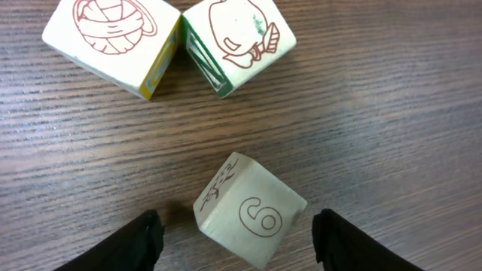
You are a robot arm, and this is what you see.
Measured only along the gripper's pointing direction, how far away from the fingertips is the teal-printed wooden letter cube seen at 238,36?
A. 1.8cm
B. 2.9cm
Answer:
A. 1.8cm
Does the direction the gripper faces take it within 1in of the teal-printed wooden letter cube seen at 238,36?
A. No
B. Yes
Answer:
A. No
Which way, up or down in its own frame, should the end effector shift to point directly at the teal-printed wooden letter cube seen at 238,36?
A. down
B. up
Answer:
B. up
